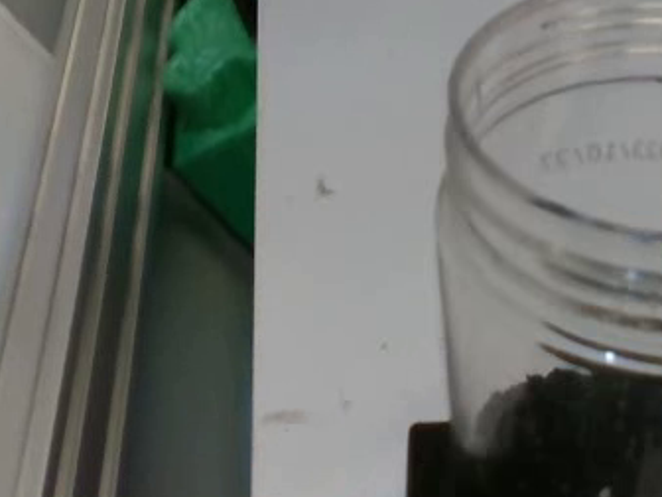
From the lens, the point at (198, 346) is about 36 in away.
The point at (58, 113) appears at a camera distance of 32 in.
Between the point at (330, 225) and the point at (198, 346), the distance is 15 in.
In the real scene, the point at (30, 16) and the point at (225, 458) are separated by 14 in, point to point.
